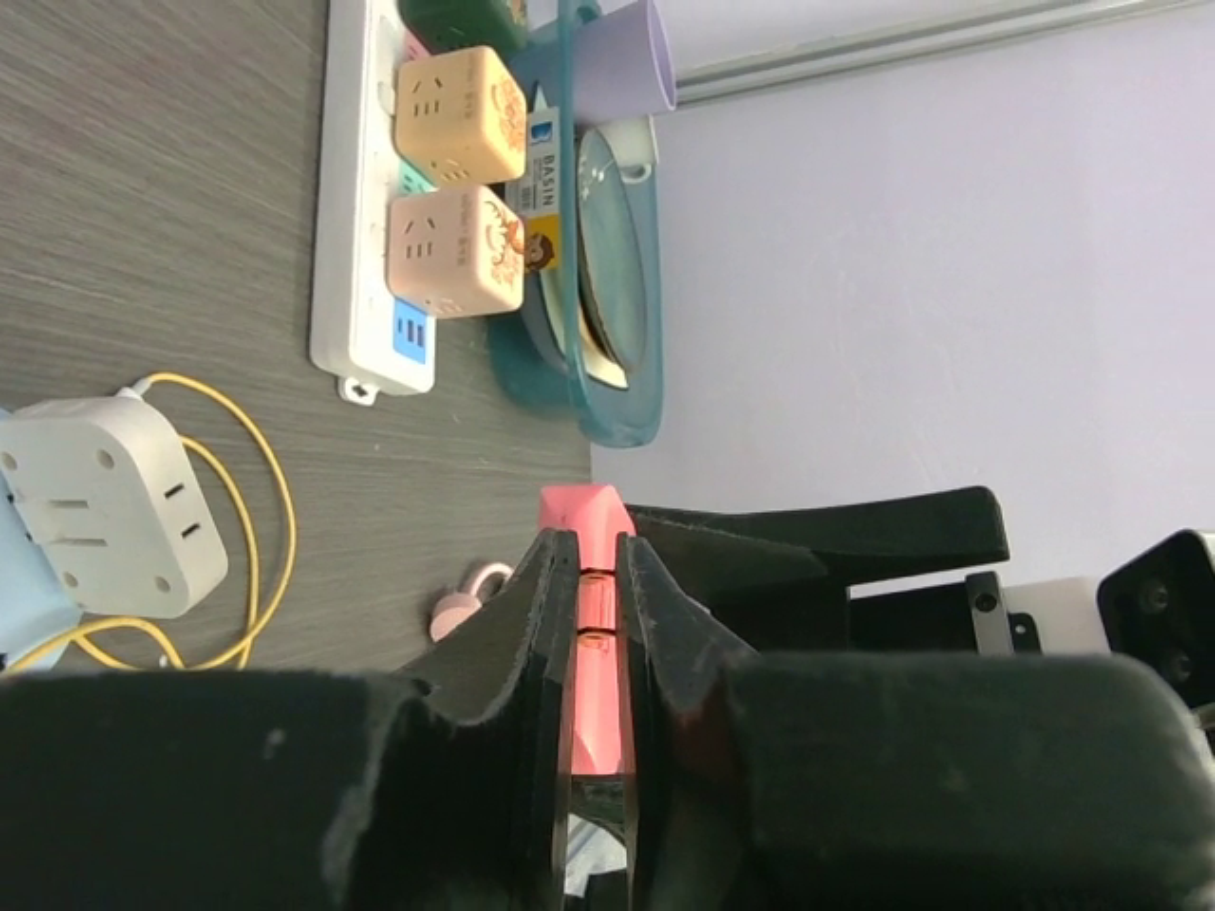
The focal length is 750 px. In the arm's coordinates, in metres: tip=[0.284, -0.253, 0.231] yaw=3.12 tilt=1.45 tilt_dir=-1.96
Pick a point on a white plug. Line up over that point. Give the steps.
White plug: pixel (103, 483)
Going straight down, the gripper lands: left of the image
Gap right in the image ~ 0.000 m
Gap up in the image ~ 0.027 m
Image right, in the arm's axes = (cos(yaw), sin(yaw)) = (cos(3.12), sin(3.12)) = (-1.000, 0.022)
Image up, in the arm's axes = (-sin(yaw), cos(yaw)) = (-0.022, -1.000)
Move = gap right * image right + gap up * image up = 0.000 * (-1.000, 0.022) + 0.027 * (-0.022, -1.000) = (-0.001, -0.027) m
Target = tip + move = (0.284, -0.253) + (-0.001, -0.027) = (0.283, -0.280) m
Length of the move = sqrt((-0.001)**2 + (-0.027)**2) = 0.027 m
Already lined up (within 0.02 m)? 0.027 >= 0.02, so no
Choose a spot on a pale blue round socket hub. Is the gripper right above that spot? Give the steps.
Pale blue round socket hub: pixel (40, 612)
Going straight down, the gripper lands: left of the image
Gap right in the image ~ 0.022 m
Gap up in the image ~ -0.005 m
Image right, in the arm's axes = (cos(yaw), sin(yaw)) = (cos(3.12), sin(3.12)) = (-1.000, 0.022)
Image up, in the arm's axes = (-sin(yaw), cos(yaw)) = (-0.022, -1.000)
Move = gap right * image right + gap up * image up = 0.022 * (-1.000, 0.022) + (-0.005) * (-0.022, -1.000) = (-0.022, 0.005) m
Target = tip + move = (0.284, -0.253) + (-0.022, 0.005) = (0.262, -0.248) m
Length of the move = sqrt((-0.022)**2 + 0.005**2) = 0.023 m
Lined up (within 0.02 m)? 0.023 >= 0.02, so no
